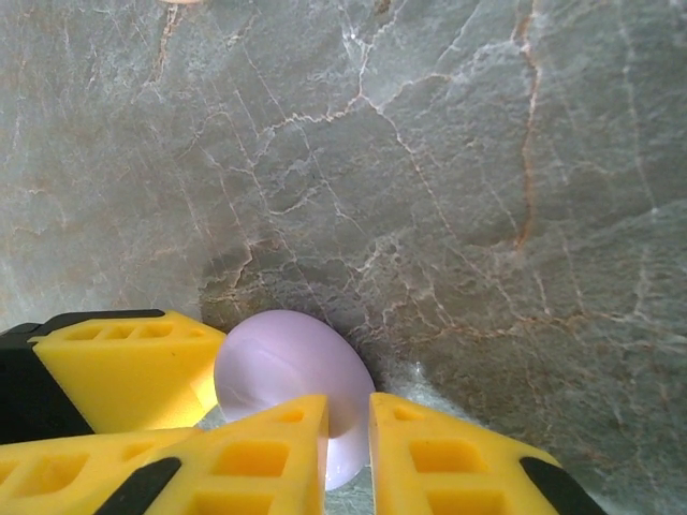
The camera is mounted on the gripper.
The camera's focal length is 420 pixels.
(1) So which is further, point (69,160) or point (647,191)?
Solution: point (69,160)
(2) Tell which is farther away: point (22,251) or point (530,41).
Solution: point (22,251)
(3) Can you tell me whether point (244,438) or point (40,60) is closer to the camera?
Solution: point (244,438)
